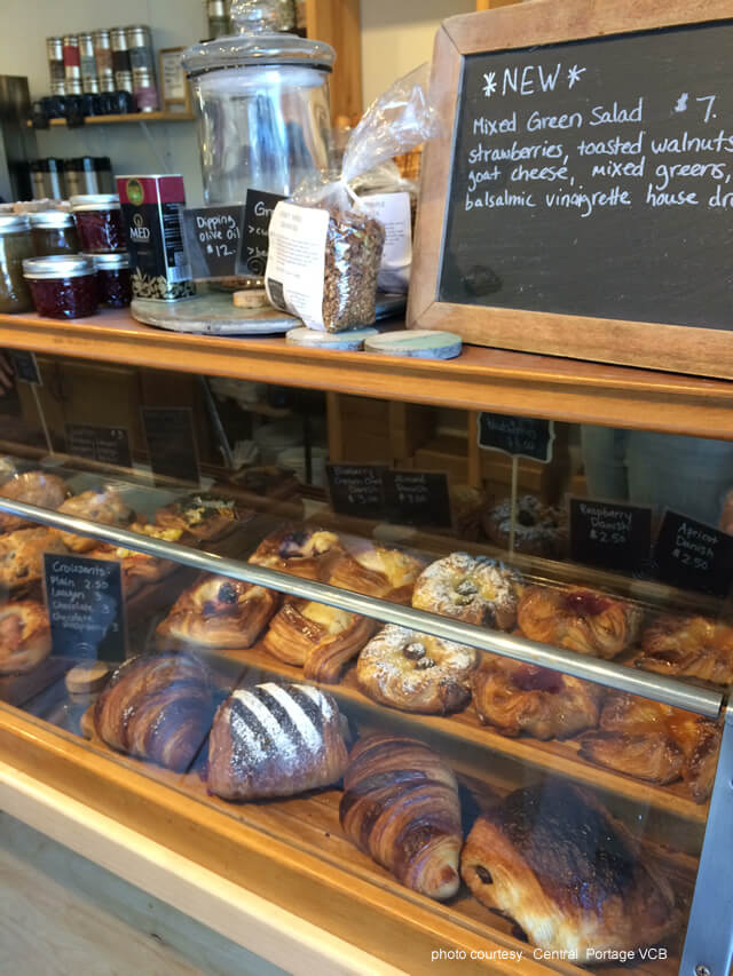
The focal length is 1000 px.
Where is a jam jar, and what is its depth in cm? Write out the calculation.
Location: (63, 285)
Opposite edges: (23, 267), (97, 301)
Apparent size = sqrt((97 - 23)^2 + (301 - 267)^2) = 81 px
Real size ≈ 8.2 cm
Depth = focal length * real size / apparent size = 1000 * 8.2 / 81 = 101.2 cm
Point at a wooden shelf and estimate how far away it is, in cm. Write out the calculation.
Location: (127, 119)
Opposite edges: (29, 124), (192, 116)
Apparent size = sqrt((192 - 29)^2 + (124 - 116)^2) = 163 px
Real size ≈ 41.9 cm
Depth = focal length * real size / apparent size = 1000 * 41.9 / 163 = 257.1 cm
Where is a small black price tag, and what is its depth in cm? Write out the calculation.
Location: (85, 606)
Opposite edges: (70, 555), (101, 658)
Apparent size = sqrt((101 - 70)^2 + (658 - 555)^2) = 108 px
Real size ≈ 12.8 cm
Depth = focal length * real size / apparent size = 1000 * 12.8 / 108 = 118.5 cm
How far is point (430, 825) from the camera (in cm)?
95.4
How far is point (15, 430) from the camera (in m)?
1.720
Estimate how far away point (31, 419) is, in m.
1.749
